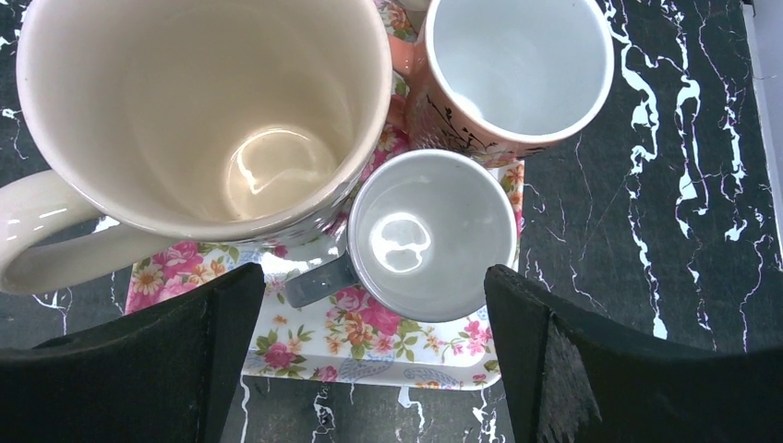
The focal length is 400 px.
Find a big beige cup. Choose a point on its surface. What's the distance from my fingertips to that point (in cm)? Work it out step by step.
Where the fingertips would meet: at (371, 273), depth ~ 14.9 cm
Big beige cup: at (205, 105), depth ~ 16.3 cm
Forward = object depth - fingertip depth = 16.3 - 14.9 = 1.4 cm
Right of the fingertips ~ -6.9 cm
Down from the fingertips ~ -6.7 cm
Total distance = sqrt(forward**2 + right**2 + down**2) = sqrt(1.4**2 + (-6.9)**2 + (-6.7)**2) = 9.7 cm
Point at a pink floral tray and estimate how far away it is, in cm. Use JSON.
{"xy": [338, 341], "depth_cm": 23.3}
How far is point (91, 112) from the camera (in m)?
0.11
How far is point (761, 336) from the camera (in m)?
0.28
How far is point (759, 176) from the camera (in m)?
0.30
